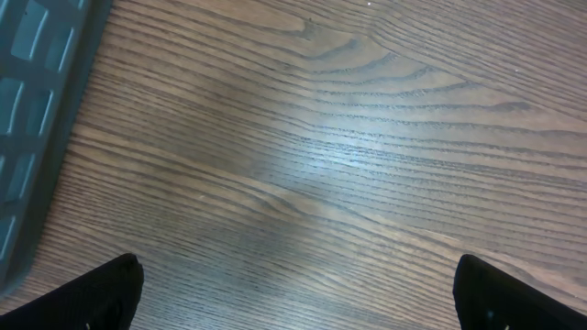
| the large grey plastic basket seen at (x=51, y=28) offset from gripper (L/R) (cm; positive means right) | -12.0 |
| jaw tips to the large grey plastic basket seen at (x=51, y=28) forward along the tool axis (cm) | 9.0 |
